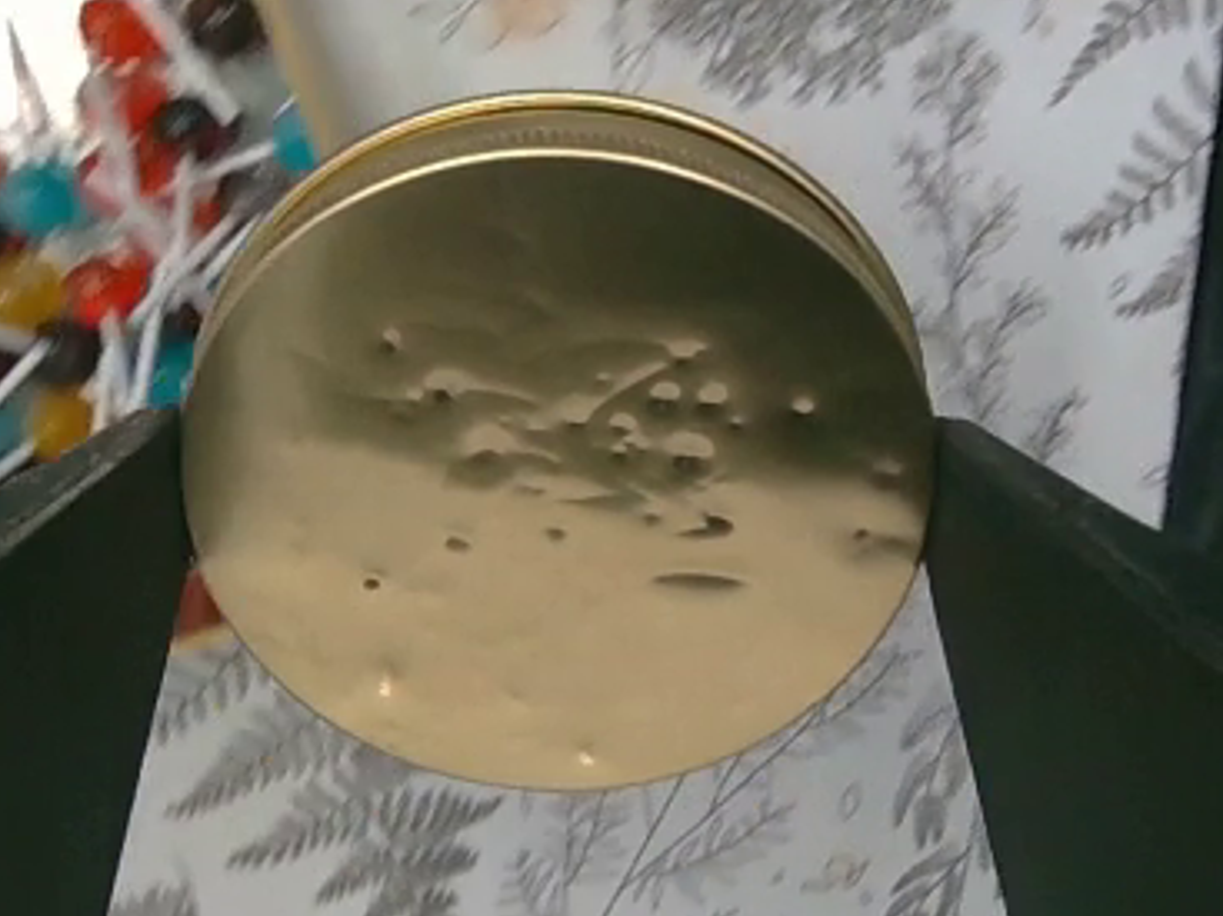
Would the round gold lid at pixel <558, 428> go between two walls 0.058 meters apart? no
